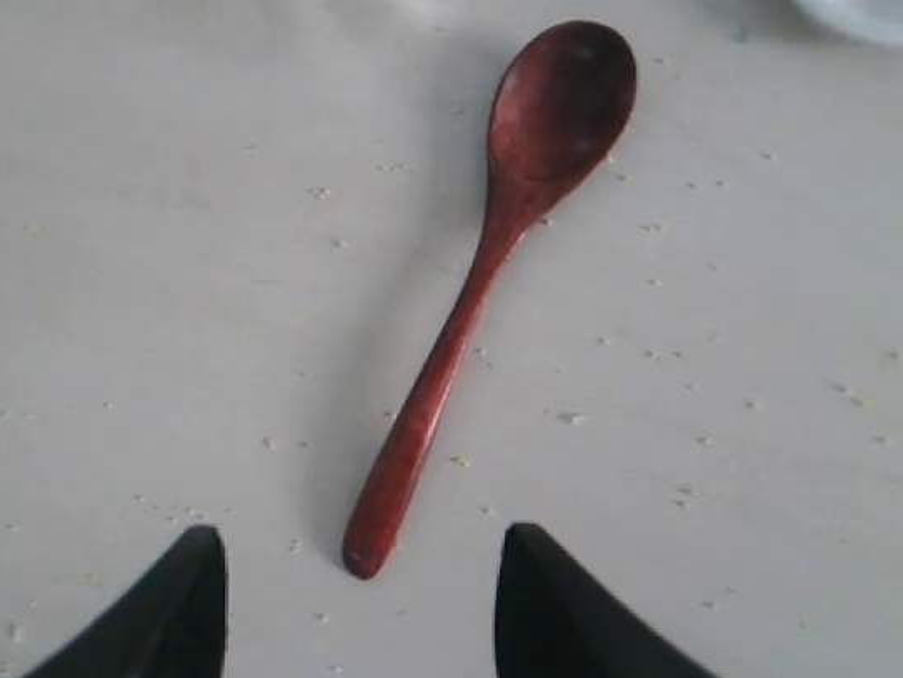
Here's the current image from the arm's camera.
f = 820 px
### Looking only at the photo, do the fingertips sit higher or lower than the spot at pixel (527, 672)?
In the photo, the fingertips appear higher than the spot at pixel (527, 672).

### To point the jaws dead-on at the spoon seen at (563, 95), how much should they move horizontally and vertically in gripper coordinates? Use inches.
It's 2.6 in to the right and 2.4 in up in the gripper's frame.

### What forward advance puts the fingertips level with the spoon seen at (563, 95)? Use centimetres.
17.2 cm more.

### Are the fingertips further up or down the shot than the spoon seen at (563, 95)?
In the shot, the fingertips appear further down.

